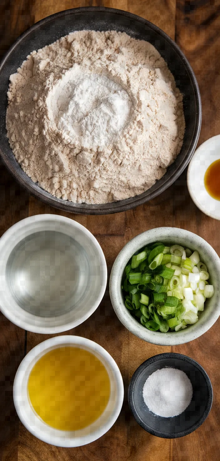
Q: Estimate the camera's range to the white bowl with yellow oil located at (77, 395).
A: Depth: 56.1 centimeters.
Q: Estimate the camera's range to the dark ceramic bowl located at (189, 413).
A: Depth: 56.1 centimeters.
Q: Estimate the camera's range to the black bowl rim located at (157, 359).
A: Depth: 54.2 centimeters.
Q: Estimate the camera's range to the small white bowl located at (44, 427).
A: Depth: 54.6 centimeters.
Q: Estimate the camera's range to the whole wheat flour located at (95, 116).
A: Depth: 53.2 centimeters.
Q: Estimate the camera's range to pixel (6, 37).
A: Depth: 60.3 centimeters.
